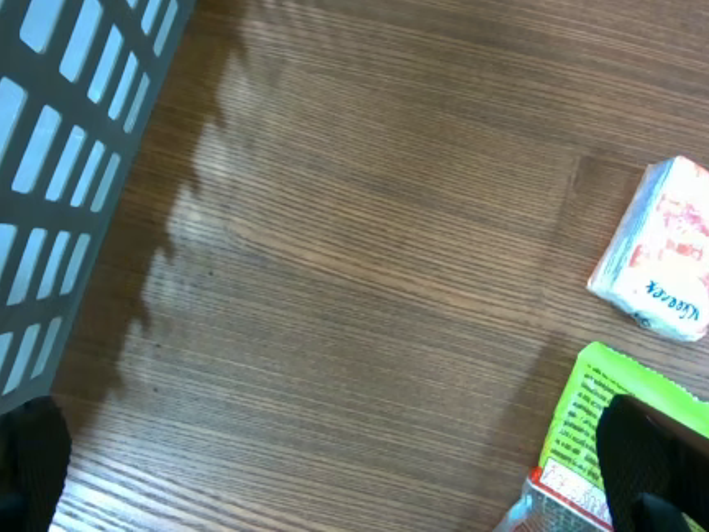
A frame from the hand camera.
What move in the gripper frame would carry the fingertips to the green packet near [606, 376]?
right by 12.8 cm, then down by 9.6 cm, then forward by 12.5 cm
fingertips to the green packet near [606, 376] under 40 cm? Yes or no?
yes
